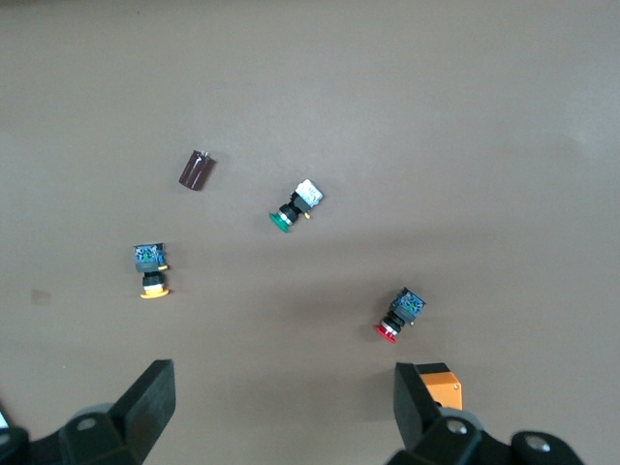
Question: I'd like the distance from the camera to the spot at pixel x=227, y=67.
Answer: Somewhere near 531 mm.

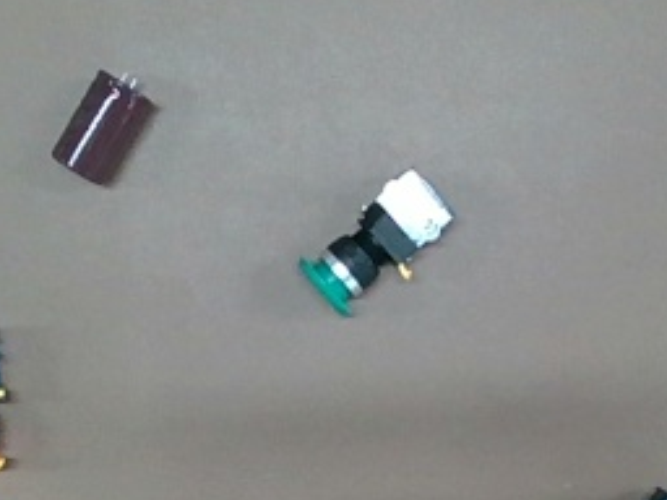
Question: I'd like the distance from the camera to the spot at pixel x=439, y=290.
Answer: Somewhere near 540 mm.

